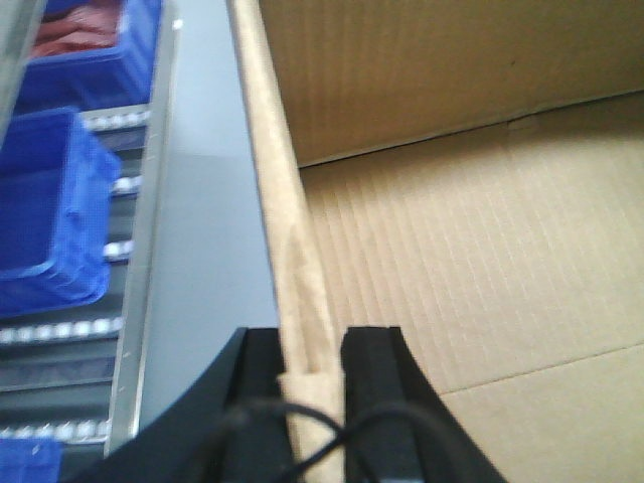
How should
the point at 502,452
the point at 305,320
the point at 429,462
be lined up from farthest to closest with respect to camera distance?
the point at 502,452 > the point at 305,320 > the point at 429,462

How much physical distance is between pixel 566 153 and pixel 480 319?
123 millimetres

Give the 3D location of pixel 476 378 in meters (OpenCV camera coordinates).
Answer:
(0.092, 0.088, 0.277)

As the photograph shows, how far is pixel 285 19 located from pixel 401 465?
0.195 m

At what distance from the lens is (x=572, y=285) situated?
11.52 inches

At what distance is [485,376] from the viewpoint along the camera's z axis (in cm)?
27.8

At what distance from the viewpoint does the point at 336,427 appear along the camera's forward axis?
0.083 m

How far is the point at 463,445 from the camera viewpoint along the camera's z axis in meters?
0.073

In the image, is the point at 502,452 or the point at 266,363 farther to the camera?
the point at 502,452

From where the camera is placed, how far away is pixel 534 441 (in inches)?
10.45

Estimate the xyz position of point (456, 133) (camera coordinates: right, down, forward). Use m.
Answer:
(0.095, -0.056, 0.323)

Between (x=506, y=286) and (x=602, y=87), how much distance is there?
0.477ft

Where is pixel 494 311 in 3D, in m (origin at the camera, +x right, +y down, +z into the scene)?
(0.106, 0.053, 0.287)

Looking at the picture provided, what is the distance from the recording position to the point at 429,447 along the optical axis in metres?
0.074

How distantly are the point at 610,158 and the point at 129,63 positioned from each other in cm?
89.0

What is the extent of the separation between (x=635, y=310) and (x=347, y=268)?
0.545ft

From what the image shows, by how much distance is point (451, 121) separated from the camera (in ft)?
1.014

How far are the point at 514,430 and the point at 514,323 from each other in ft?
0.185

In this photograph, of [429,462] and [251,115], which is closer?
[429,462]

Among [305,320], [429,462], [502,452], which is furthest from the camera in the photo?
[502,452]

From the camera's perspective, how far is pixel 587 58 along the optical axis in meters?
0.290

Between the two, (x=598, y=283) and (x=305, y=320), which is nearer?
(x=305, y=320)

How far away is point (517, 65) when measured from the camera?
283 millimetres
